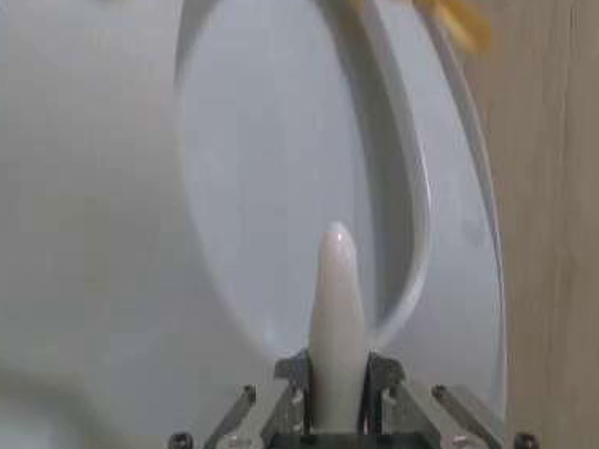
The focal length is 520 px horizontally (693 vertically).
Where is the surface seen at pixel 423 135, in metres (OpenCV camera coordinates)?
(0.101, -0.055, 0.417)

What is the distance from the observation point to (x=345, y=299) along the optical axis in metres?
0.187

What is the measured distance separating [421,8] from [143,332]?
1.234 ft

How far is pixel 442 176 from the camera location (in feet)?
1.351

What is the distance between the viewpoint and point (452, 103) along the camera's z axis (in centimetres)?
47.0

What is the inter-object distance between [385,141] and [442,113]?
62 mm

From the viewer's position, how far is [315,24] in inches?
18.37

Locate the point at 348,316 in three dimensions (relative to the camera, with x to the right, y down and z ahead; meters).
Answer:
(0.018, 0.025, 0.186)

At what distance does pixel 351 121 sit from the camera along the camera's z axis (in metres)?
0.453

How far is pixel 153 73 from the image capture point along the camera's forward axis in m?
0.273

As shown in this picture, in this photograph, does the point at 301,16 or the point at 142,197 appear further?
the point at 301,16

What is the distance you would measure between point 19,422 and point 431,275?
26.0 centimetres

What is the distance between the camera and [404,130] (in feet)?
1.373

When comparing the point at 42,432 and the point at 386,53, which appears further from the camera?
the point at 386,53

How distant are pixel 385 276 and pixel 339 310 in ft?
0.720

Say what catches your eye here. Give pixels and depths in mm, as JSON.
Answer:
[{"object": "brush handle", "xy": [334, 300], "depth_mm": 187}]

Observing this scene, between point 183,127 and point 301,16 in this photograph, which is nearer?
point 183,127

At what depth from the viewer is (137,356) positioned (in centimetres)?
25.4
